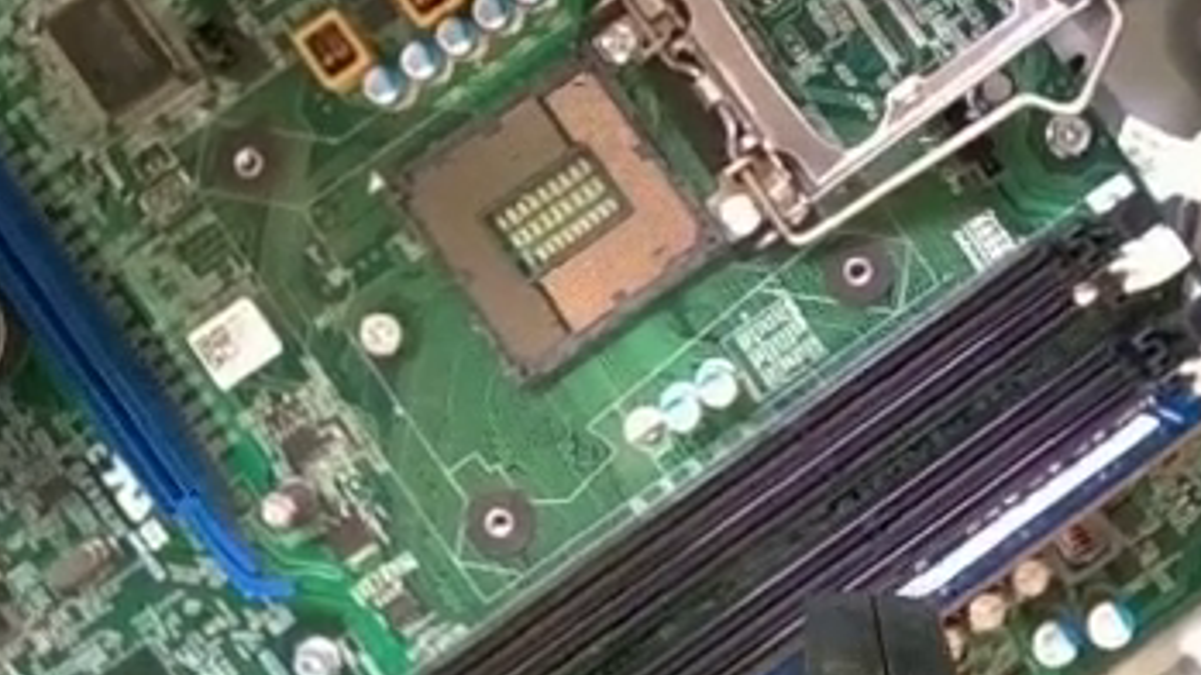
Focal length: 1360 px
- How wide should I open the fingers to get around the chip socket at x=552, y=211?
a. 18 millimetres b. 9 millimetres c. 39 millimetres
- c
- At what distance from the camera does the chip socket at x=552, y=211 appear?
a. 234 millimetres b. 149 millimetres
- a
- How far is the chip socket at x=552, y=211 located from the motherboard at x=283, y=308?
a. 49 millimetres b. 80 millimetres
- a
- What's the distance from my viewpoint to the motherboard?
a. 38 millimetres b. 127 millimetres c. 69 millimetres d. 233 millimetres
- d
